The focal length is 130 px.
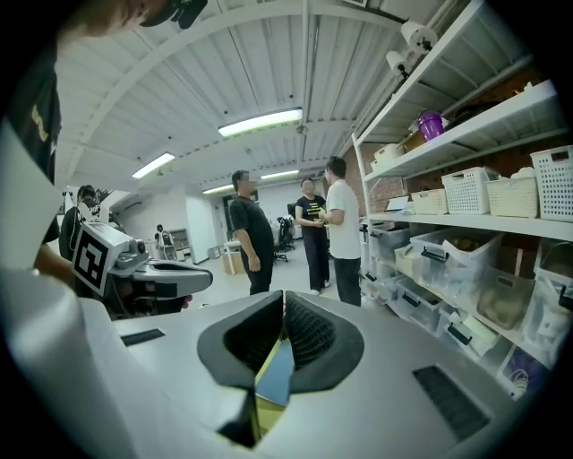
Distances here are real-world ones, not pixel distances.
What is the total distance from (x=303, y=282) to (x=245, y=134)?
300.2 cm

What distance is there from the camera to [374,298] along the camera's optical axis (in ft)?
4.338

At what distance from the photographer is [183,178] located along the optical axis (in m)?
3.547

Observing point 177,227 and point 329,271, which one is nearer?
point 329,271

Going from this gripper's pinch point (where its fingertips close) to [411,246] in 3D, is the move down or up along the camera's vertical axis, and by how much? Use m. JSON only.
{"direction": "down", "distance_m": 0.102}

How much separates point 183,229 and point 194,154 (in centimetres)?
255.2

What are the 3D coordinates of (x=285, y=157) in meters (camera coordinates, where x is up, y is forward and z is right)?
(2.076, 3.741, -0.038)

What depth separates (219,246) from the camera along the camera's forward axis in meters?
5.390

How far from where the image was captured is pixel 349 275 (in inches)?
40.31

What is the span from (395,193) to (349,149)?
174.8 centimetres

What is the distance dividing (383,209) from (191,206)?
17.690 ft

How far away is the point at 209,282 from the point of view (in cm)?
16.9

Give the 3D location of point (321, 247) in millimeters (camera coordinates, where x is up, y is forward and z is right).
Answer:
(-290, 1876, 503)

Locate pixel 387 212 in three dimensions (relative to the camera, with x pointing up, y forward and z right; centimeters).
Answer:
(16.3, 130.8, 112.8)

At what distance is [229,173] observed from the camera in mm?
4149

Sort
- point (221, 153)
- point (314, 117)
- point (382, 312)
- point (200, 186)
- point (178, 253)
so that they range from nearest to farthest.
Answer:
point (382, 312)
point (314, 117)
point (221, 153)
point (178, 253)
point (200, 186)

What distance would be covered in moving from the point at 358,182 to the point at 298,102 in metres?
1.979

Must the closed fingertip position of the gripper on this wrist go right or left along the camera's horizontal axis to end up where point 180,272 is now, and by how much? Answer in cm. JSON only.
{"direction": "left", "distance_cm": 13.3}

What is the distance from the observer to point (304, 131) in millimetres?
1909

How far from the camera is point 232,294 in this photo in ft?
6.876

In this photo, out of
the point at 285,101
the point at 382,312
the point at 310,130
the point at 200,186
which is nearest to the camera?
the point at 382,312

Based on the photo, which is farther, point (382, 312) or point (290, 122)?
point (290, 122)

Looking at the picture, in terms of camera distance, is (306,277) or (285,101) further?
(306,277)

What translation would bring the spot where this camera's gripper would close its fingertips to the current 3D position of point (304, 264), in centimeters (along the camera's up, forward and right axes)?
(-79.8, 296.9, 43.5)

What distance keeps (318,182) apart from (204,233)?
15.985 feet

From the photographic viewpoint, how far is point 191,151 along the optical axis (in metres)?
2.385

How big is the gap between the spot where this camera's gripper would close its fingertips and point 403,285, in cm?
127.5
